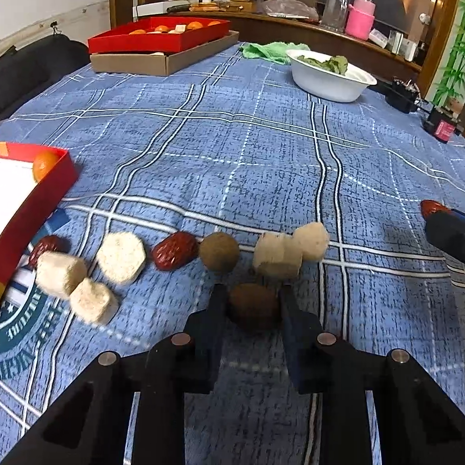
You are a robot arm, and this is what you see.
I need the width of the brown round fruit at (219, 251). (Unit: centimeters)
2.2 cm
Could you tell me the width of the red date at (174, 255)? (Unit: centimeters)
1.8 cm
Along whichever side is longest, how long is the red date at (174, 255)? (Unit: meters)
0.027 m
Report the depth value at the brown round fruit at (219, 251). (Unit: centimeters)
12.7 cm
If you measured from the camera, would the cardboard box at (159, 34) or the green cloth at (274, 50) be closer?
The cardboard box
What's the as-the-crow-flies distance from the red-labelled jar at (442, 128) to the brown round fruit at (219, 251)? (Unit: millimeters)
447 mm
